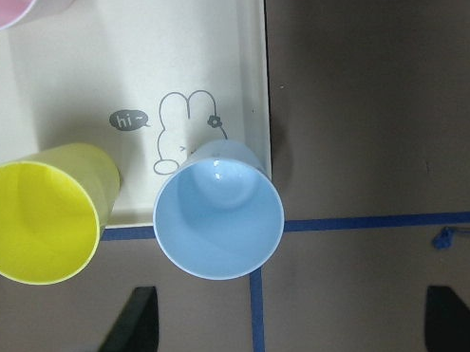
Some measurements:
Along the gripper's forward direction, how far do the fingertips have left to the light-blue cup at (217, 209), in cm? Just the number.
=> 15.9
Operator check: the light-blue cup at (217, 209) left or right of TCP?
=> left
